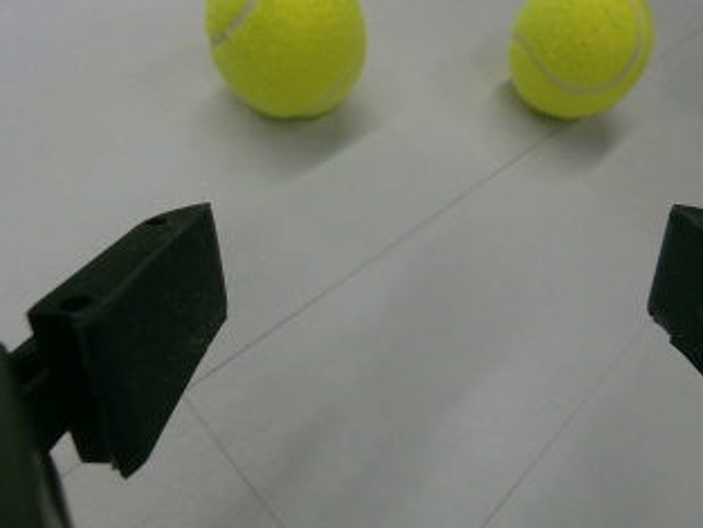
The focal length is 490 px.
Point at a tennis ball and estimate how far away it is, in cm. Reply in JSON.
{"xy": [288, 43], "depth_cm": 18.0}
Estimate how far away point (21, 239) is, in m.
0.174
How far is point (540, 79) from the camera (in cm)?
22.7
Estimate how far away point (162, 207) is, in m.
0.190
